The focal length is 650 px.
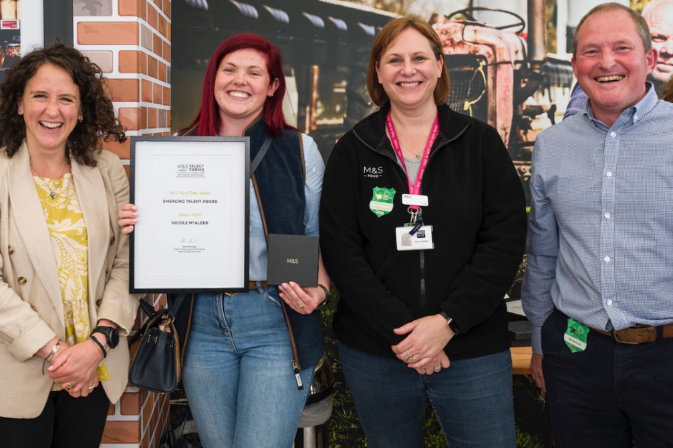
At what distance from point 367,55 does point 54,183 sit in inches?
73.9

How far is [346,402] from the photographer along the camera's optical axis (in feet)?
11.3

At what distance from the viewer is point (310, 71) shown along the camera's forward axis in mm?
3401

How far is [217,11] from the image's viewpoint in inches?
131

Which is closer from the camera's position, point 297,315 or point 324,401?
point 297,315

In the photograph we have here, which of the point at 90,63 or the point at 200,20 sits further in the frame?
the point at 200,20

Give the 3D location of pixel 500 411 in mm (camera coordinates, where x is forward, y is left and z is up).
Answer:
(2063, -525, -602)

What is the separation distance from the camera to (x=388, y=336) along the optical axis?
6.64 ft

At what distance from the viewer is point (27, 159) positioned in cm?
199

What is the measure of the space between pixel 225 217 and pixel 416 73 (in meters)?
0.77

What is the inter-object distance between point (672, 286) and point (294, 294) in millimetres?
1110

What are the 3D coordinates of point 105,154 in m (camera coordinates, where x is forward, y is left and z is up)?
(2.20, 0.79, 0.24)

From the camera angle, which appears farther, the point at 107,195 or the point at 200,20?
the point at 200,20

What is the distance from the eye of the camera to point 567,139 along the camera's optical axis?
6.83 feet

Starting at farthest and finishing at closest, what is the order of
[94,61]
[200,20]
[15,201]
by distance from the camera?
1. [200,20]
2. [94,61]
3. [15,201]

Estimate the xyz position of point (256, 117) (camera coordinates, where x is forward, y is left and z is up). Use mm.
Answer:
(2179, 270, 360)

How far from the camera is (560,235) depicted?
6.94ft

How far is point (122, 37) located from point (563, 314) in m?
1.83

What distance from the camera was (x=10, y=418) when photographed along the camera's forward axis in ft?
6.20

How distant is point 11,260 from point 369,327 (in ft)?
3.65

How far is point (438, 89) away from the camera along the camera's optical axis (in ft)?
7.32

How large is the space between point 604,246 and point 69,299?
1.63 metres

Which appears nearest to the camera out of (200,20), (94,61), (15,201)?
(15,201)
